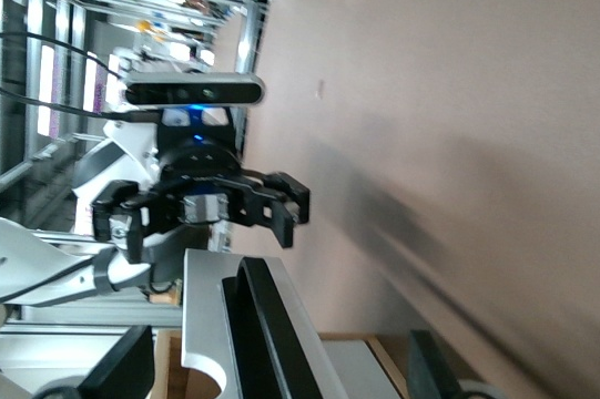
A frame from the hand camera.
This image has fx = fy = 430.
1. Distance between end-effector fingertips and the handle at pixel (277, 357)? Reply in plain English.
The handle at pixel (277, 357) sits 0.9cm from the gripper's fingertips.
